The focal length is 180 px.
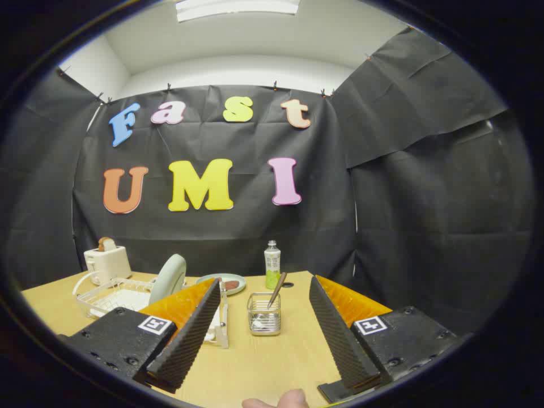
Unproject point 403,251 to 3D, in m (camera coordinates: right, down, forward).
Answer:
(0.599, 0.243, 0.641)

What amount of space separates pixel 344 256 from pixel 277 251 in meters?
0.577

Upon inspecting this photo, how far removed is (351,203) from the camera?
103.6 centimetres

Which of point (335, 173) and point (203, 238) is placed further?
point (335, 173)

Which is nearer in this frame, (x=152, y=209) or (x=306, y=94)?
(x=152, y=209)

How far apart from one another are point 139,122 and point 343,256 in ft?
5.357

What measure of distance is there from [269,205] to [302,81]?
4.163 ft

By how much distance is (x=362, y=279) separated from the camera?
89.0 cm

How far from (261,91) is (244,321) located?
148.1cm

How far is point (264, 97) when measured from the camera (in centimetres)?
109.3

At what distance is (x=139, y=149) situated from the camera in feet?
2.693

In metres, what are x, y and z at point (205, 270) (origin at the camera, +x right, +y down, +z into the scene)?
(-0.339, 0.389, 0.840)

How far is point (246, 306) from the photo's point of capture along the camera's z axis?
45.6 cm

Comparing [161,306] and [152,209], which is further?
[152,209]

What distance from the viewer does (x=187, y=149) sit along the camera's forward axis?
0.908 meters

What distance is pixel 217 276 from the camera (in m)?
0.709

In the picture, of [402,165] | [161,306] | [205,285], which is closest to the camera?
[161,306]

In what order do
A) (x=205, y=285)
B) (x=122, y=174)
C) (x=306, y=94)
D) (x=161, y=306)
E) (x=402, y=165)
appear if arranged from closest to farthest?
(x=161, y=306), (x=205, y=285), (x=402, y=165), (x=122, y=174), (x=306, y=94)

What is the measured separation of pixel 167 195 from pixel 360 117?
123.1 centimetres

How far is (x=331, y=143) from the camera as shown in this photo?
1.102 m

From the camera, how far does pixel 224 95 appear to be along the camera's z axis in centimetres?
101.3

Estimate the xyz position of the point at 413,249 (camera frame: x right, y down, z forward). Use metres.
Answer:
(0.613, 0.219, 0.584)

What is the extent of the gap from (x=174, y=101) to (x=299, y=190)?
1081mm
